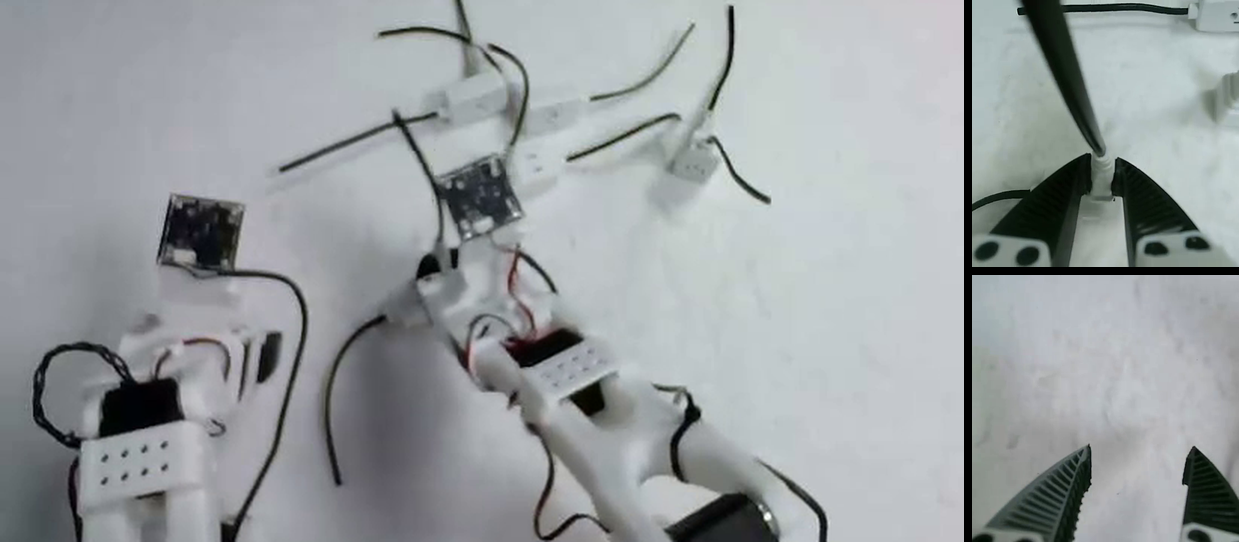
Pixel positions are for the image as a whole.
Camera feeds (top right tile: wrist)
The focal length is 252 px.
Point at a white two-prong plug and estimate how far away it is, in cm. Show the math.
Position in the image: (1100, 181)
Edge pixels: (1091, 175), (1113, 176)
Span in the image = √((1113 − 1091)² + (176 − 175)²) = 22 px
True span ≈ 1.1 cm
Distance = focal length × true span ÷ span in the image = 252 × 1.1 ÷ 22 = 12.6 cm
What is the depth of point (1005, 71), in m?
0.20
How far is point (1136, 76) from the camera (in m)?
0.19
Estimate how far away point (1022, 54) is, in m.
0.21
